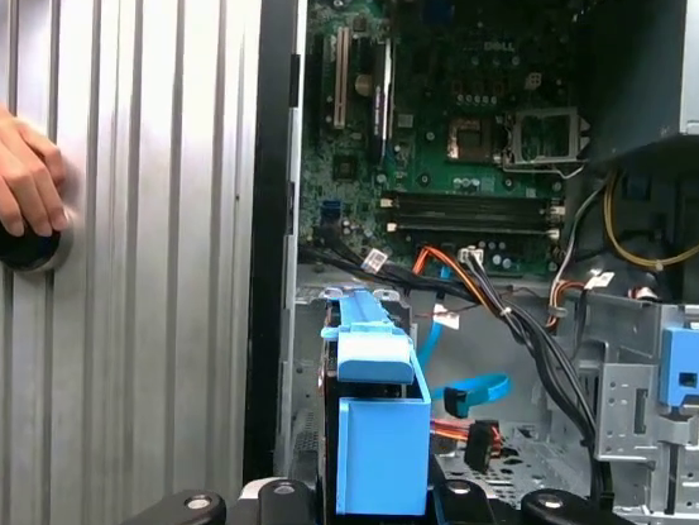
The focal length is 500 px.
Operator: 1m — is the surface at [163, 275] closer than that to the camera? Answer in JSON.
Robot: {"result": true}
Operator: The surface at [163, 275] and the surface at [233, 53]: distance, in metres? Answer in JSON.
Robot: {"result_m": 0.218}
Operator: What's the z-distance of the surface at [477, 300] from the camera, in metres? Answer in JSON.
Robot: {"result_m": 0.403}
